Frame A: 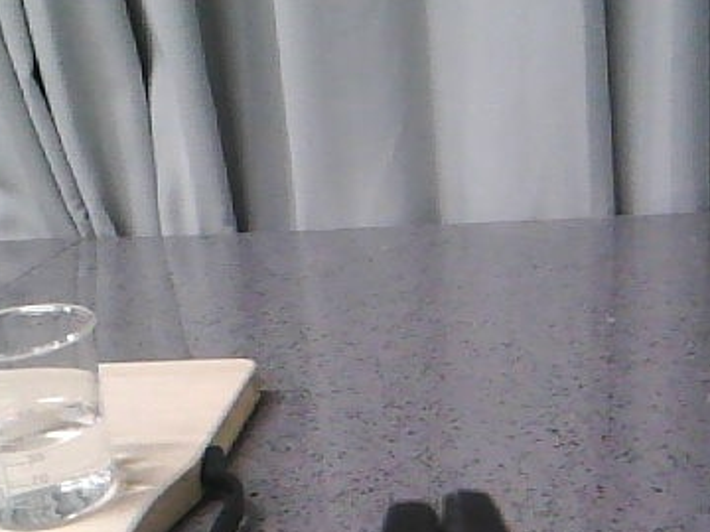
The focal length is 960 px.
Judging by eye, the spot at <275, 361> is 490 millimetres from the camera.
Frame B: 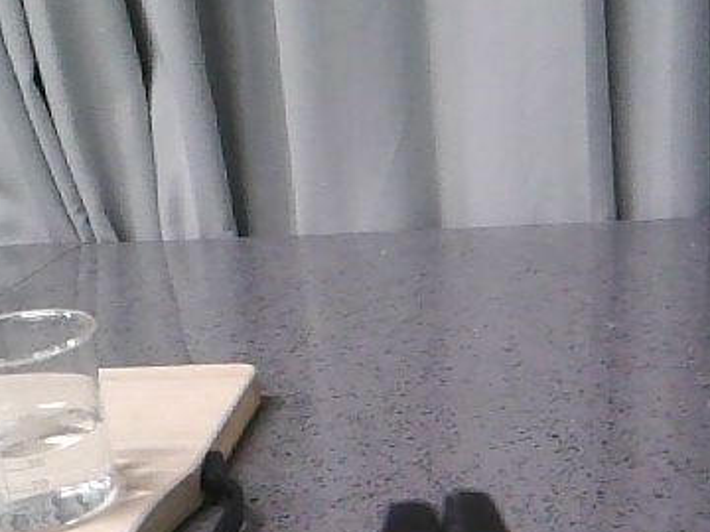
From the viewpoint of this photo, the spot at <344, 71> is 724 millimetres away.
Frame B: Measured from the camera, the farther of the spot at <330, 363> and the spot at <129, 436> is the spot at <330, 363>.
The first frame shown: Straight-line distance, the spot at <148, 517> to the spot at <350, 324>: 230 millimetres.
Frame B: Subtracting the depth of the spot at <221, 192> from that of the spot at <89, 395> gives -445 millimetres.
